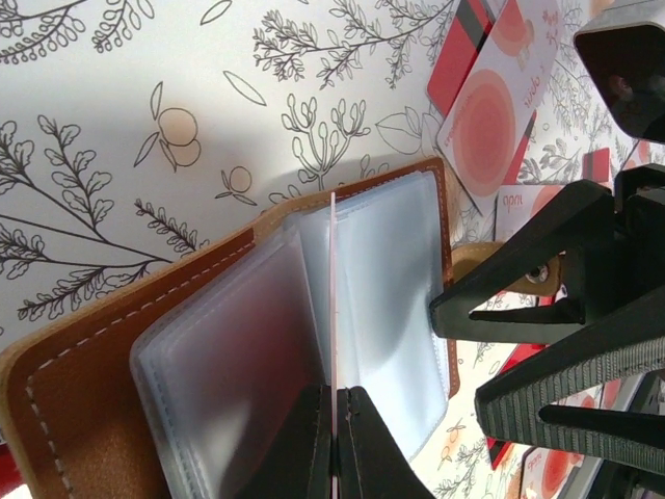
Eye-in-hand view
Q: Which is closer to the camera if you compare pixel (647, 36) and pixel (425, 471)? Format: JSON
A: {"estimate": "pixel (647, 36)"}
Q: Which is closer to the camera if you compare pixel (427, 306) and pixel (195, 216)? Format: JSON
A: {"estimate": "pixel (195, 216)"}
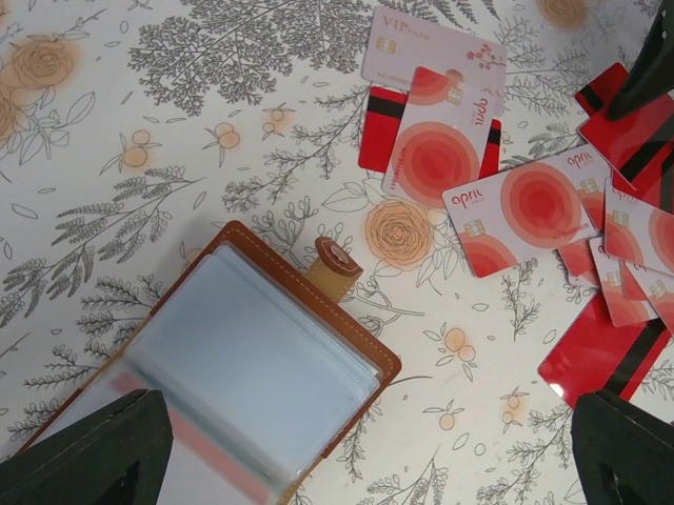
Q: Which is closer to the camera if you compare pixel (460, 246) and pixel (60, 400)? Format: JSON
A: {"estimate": "pixel (60, 400)"}
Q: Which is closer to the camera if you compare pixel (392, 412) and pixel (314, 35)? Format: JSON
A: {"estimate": "pixel (392, 412)"}
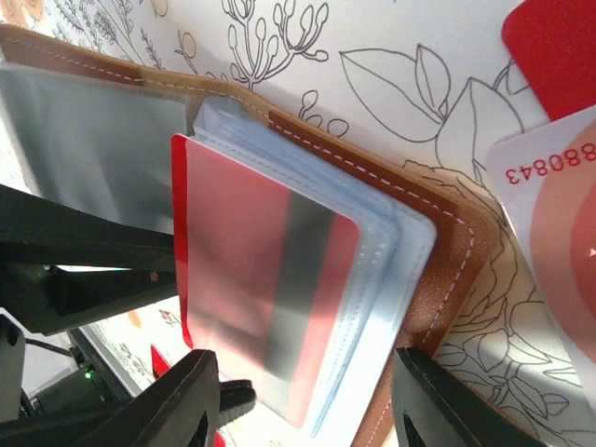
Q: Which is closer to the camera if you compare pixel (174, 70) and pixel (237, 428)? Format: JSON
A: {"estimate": "pixel (174, 70)"}
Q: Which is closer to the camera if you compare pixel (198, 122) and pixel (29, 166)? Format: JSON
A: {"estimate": "pixel (198, 122)"}
